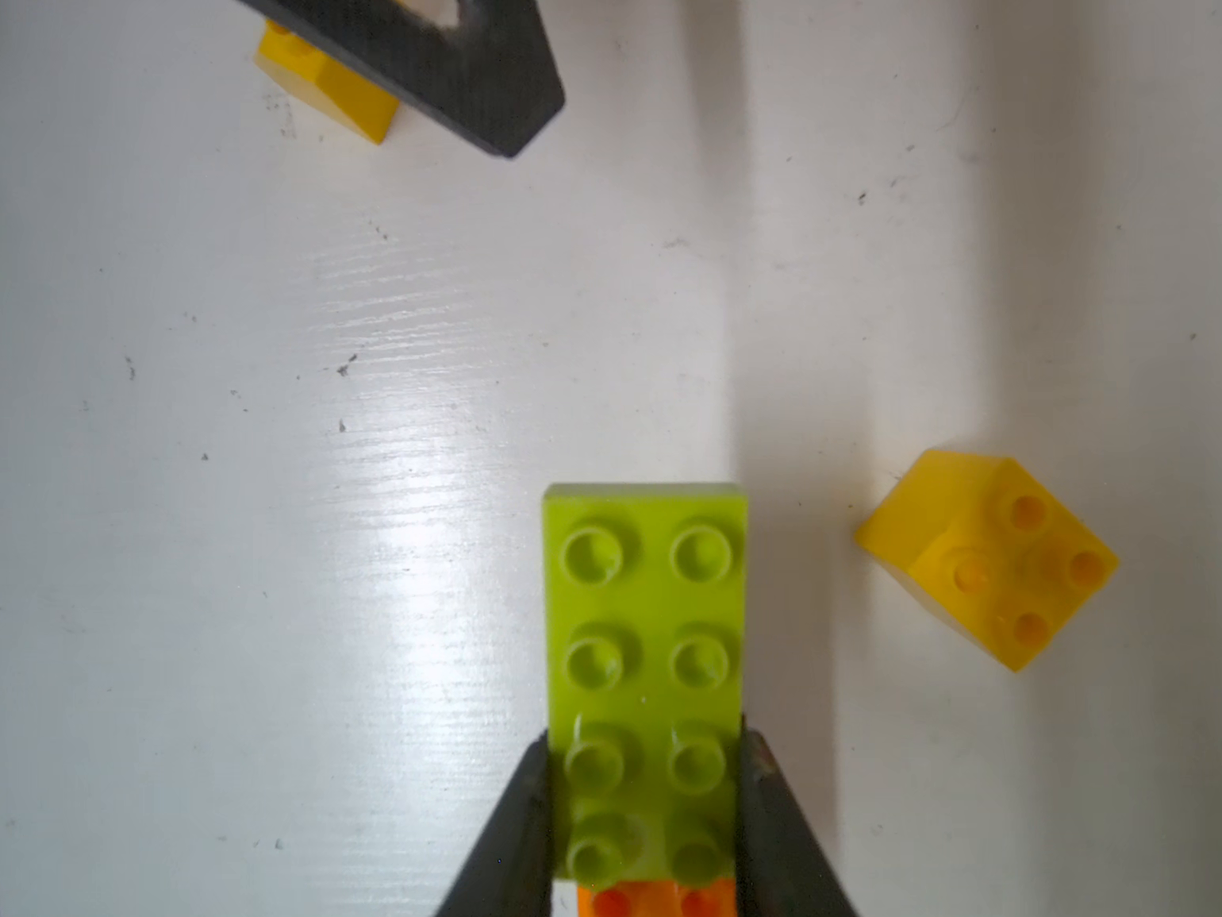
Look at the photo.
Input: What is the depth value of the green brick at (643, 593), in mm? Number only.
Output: 79
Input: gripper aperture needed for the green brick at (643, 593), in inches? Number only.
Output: 1.2
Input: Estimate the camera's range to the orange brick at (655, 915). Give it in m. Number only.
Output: 0.088
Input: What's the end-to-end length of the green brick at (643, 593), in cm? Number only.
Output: 5.8
